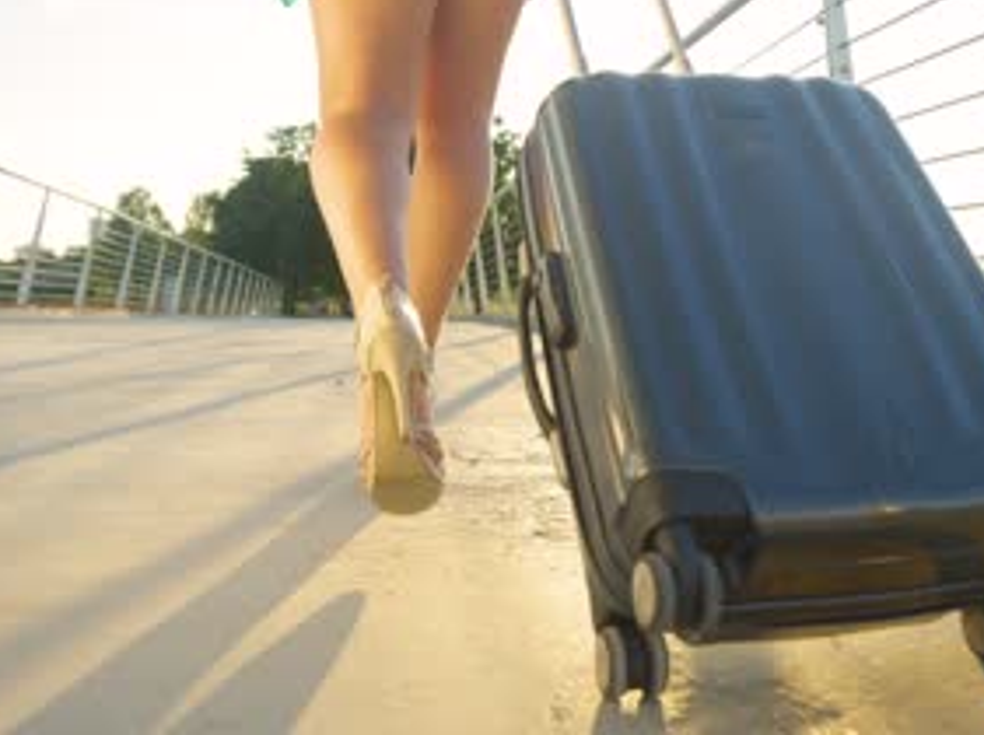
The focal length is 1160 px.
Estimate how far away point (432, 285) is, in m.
1.80
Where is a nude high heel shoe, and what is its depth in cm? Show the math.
Position in the image: (397, 404)
Opposite edges: (386, 281), (407, 512)
Apparent size = √((407 − 386)² + (512 − 281)²) = 232 px
Real size ≈ 27.3 cm
Depth = focal length × real size / apparent size = 1160 × 27.3 / 232 = 136.5 cm
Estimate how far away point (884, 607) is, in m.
1.03
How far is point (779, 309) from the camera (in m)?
1.17
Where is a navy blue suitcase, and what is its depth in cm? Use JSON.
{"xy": [779, 376], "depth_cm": 111.2}
